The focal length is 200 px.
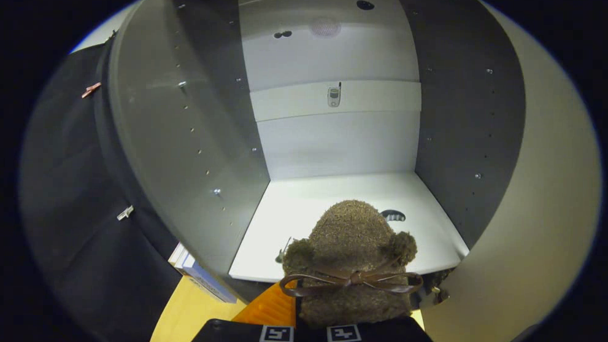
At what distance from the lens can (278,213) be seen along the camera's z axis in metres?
0.34

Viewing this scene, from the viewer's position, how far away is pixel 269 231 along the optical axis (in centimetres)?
29.9

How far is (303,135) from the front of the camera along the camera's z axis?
15.92 inches

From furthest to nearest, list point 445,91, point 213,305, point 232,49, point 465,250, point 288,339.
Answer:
point 213,305
point 232,49
point 445,91
point 465,250
point 288,339

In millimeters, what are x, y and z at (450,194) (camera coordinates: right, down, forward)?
(235, 37, 260)

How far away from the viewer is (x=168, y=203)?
157 millimetres

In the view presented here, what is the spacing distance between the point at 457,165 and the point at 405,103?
0.18 metres

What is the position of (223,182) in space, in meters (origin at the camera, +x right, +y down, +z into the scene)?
(-0.112, 0.017, 0.264)

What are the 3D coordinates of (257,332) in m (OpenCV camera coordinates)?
(-0.020, 0.073, 0.053)

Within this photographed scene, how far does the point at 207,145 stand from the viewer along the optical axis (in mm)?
235

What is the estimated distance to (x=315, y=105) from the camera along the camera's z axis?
370mm

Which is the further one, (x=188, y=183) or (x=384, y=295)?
(x=188, y=183)

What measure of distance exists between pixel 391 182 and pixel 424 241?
0.17 metres

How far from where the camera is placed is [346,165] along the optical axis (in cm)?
42.6

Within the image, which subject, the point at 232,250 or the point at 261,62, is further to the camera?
the point at 261,62

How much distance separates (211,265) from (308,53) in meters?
0.42

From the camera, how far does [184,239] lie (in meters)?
0.17

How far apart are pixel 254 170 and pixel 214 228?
17.5 centimetres

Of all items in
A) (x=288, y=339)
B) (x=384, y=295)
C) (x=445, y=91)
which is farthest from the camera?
(x=445, y=91)

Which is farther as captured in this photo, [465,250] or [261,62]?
[261,62]

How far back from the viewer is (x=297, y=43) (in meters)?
0.31

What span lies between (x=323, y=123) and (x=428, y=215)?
0.27 m

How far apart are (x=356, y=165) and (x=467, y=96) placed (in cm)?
28.2
